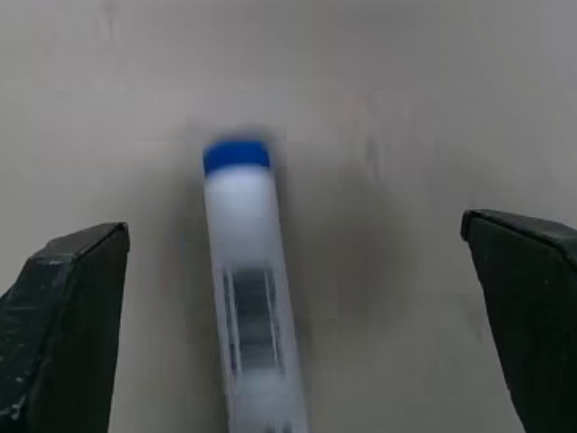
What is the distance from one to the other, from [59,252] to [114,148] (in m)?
0.061

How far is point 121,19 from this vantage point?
0.474ft

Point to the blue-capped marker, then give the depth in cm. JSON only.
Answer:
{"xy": [252, 308], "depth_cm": 11.7}

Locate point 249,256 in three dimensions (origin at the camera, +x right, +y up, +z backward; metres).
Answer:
(-0.008, -0.008, -0.121)

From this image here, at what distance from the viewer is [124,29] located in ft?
0.471

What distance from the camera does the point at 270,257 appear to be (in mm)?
121

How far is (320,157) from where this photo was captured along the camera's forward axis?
0.137 m

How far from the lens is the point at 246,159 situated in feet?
0.420

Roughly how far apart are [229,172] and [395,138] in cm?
3.8

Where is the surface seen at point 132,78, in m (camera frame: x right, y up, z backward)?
(-0.036, 0.032, -0.139)

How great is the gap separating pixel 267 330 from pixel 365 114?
0.053 metres

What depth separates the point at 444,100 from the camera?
138mm

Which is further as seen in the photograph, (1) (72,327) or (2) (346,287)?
(2) (346,287)

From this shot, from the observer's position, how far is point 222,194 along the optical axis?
0.124 metres

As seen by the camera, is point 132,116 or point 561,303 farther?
point 132,116

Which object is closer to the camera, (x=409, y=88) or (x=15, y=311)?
(x=15, y=311)

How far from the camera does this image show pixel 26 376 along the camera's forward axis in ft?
0.201

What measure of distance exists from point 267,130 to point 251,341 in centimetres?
4.7
